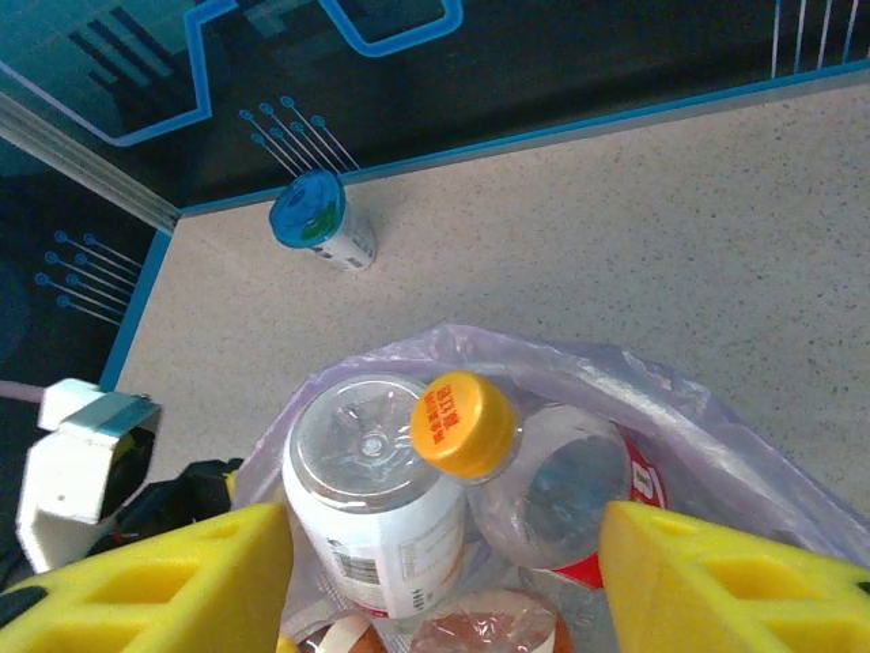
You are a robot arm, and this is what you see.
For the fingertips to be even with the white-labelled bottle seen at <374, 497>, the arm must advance 6.5 centimeters.
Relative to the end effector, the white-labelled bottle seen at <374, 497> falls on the left.
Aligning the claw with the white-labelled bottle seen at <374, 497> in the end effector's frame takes 2.2 centimeters to the left and 5.4 centimeters down.
